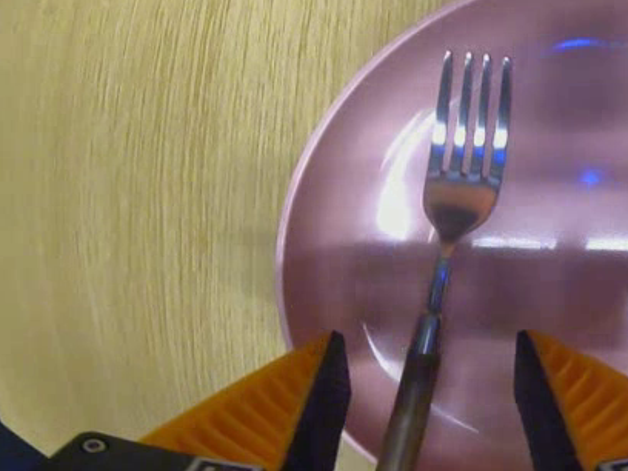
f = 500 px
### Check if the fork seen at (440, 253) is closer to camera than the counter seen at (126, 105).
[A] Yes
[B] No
A

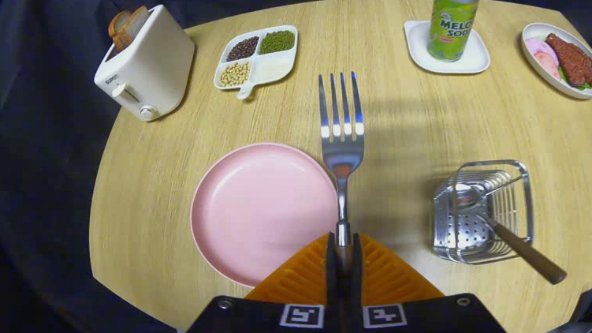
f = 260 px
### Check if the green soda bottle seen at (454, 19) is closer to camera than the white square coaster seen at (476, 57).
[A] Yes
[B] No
A

